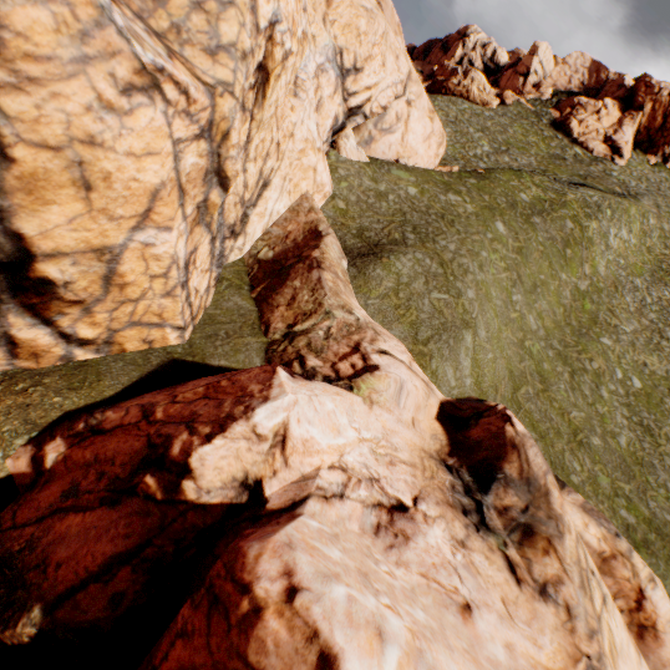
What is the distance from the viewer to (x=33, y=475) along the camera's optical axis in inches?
409

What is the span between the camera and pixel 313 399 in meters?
11.3

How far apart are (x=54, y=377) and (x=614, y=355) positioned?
32.9m

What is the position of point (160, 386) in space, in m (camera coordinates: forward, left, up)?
(13.44, 5.69, -1.67)

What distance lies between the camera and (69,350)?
1296 centimetres

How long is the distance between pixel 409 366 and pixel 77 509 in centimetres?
1151

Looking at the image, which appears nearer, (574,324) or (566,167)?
(574,324)

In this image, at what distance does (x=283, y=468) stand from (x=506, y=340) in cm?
1712

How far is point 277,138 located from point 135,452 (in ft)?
45.5

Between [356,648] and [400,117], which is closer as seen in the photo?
[356,648]

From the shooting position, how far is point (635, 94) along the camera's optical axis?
5927cm

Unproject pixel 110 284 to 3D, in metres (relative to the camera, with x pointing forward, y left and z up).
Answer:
(11.99, 6.52, 1.49)

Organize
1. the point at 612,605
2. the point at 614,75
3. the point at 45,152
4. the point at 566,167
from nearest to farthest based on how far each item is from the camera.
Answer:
the point at 45,152
the point at 612,605
the point at 566,167
the point at 614,75

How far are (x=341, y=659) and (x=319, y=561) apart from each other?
164 centimetres

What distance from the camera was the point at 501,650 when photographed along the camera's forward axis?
8.38 m

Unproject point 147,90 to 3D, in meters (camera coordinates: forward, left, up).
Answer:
(9.43, 4.34, 5.72)

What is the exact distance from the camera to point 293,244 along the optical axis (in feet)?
65.1

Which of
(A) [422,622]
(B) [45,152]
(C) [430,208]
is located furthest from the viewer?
(C) [430,208]

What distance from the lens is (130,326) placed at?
1353 centimetres

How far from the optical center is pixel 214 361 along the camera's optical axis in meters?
14.9

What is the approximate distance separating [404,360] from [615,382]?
19306 mm

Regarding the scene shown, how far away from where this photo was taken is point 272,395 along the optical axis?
1073 cm

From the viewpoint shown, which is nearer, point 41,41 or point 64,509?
point 41,41
